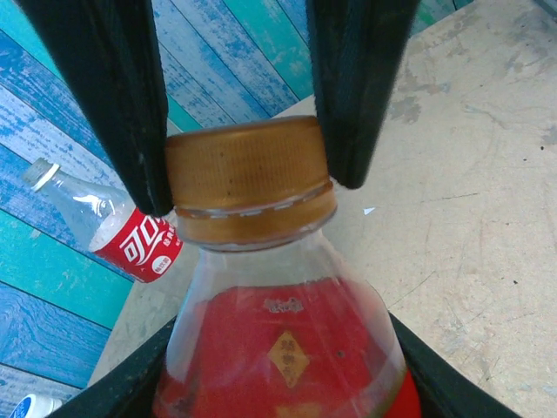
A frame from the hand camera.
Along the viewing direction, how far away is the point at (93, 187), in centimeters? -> 32.1 centimeters.
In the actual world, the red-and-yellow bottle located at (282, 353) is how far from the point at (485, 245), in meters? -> 0.271 meters.
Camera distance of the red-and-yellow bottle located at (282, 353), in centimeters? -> 5.9 centimeters.
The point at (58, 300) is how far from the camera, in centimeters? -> 54.0 centimeters.
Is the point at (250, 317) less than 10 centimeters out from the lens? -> Yes.
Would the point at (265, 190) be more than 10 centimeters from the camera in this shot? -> No.
